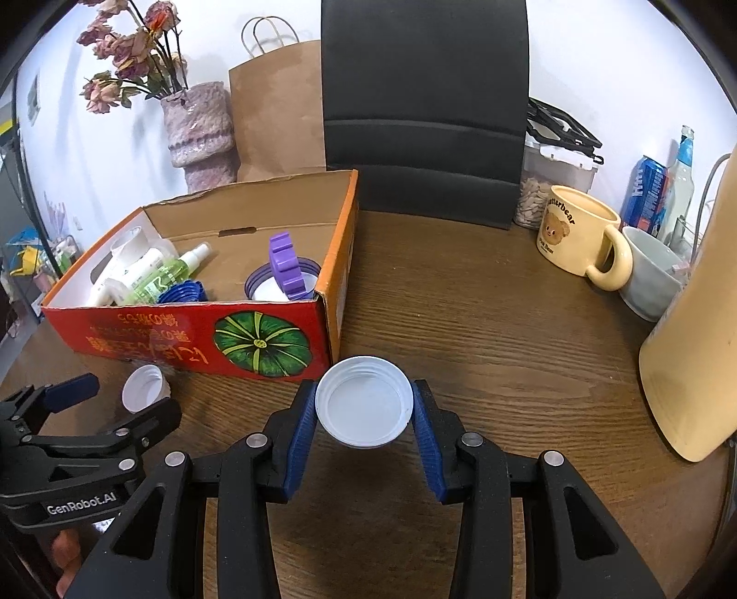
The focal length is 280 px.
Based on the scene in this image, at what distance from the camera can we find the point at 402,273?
0.841 feet

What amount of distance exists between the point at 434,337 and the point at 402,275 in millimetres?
77

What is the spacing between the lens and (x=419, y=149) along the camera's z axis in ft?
0.97

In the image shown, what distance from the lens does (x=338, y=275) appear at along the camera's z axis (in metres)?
0.16

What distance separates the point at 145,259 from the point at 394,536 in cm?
31.7

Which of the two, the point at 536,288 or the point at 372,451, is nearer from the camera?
the point at 372,451

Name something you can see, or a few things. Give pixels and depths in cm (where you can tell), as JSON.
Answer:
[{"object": "cream bear mug", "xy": [578, 235], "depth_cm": 22.3}, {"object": "grey bowl", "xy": [652, 281]}, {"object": "brown paper bag", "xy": [277, 106], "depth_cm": 33.5}]

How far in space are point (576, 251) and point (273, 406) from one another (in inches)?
12.41

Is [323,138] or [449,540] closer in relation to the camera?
[449,540]

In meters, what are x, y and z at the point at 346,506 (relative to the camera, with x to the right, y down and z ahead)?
(-0.009, 0.097, 0.117)

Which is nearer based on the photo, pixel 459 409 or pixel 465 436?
pixel 465 436

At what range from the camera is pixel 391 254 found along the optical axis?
0.28m

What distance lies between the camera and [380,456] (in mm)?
137

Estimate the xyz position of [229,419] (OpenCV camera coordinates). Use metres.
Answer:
(-0.084, 0.067, 0.152)

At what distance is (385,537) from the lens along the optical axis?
0.10 metres

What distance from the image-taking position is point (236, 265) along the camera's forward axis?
278 millimetres

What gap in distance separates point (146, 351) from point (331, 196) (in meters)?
0.25

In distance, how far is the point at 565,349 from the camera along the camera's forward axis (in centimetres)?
18.0
